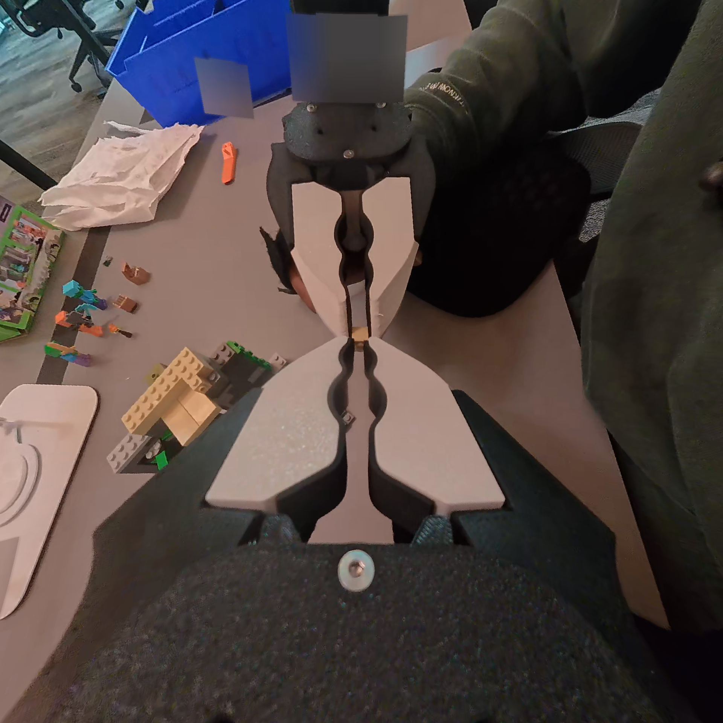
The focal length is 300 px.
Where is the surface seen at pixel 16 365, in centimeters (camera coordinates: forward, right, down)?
(41.6, -47.3, 0.5)

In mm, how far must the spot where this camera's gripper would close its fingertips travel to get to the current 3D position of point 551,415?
170

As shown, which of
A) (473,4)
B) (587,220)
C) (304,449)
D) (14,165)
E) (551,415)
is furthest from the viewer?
(14,165)

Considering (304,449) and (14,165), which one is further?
(14,165)

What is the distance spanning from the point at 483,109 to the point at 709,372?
239mm

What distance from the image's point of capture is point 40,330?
1.402 ft

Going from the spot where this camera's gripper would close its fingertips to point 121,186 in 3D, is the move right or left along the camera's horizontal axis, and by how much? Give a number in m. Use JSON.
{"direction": "left", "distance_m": 0.330}

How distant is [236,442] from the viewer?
0.249ft

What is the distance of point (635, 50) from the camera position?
21.6 cm

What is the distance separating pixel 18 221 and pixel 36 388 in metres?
0.264

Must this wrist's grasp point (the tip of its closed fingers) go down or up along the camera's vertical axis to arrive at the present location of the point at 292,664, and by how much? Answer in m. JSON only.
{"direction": "down", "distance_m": 0.049}

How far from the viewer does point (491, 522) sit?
6.0 centimetres

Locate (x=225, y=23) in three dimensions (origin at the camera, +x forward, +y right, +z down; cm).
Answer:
(39.9, -17.9, -44.5)

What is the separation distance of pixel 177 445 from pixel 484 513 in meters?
0.236

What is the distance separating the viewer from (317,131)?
170mm

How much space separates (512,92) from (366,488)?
1.106ft

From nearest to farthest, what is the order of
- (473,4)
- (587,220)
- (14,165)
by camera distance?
(587,220) → (473,4) → (14,165)

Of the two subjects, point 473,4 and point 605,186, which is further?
point 473,4

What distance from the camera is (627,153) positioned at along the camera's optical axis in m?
0.324

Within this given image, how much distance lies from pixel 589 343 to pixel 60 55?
5.265 metres

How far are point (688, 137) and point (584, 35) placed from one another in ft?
0.476

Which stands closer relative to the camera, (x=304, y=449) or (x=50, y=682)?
(x=50, y=682)

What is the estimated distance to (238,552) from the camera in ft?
0.168

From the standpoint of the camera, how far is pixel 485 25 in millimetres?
244

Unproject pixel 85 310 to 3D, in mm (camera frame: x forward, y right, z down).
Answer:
(375, -341, -63)

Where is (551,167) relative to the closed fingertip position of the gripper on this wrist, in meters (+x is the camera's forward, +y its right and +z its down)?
(0.127, 0.171, -0.164)

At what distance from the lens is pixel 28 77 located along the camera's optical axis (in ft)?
10.197
